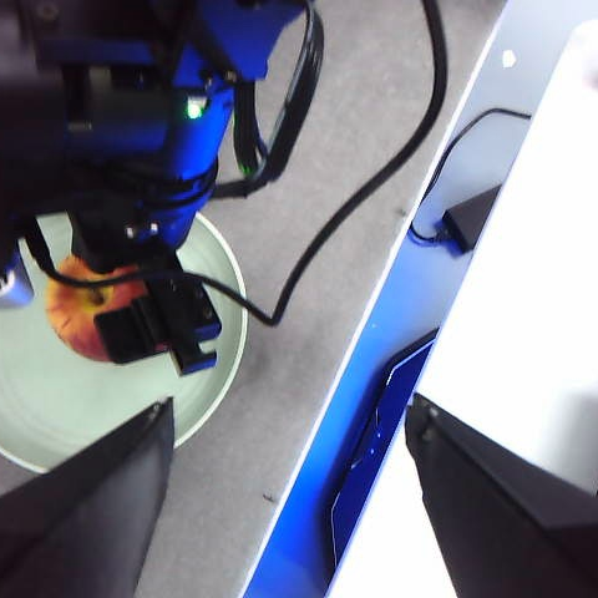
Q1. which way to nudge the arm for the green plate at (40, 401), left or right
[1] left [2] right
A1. 1

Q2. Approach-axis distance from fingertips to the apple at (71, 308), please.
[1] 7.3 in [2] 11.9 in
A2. 1

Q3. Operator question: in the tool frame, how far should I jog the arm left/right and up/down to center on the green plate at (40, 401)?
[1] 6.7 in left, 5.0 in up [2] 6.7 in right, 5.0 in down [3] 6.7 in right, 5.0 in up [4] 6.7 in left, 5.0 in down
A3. 4

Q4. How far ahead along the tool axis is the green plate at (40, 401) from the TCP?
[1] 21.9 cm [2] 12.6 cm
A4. 1

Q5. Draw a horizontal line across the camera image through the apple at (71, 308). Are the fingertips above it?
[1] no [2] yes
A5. 1

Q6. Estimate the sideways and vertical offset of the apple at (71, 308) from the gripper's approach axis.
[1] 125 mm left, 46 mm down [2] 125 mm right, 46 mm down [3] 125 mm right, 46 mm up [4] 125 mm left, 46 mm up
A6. 1

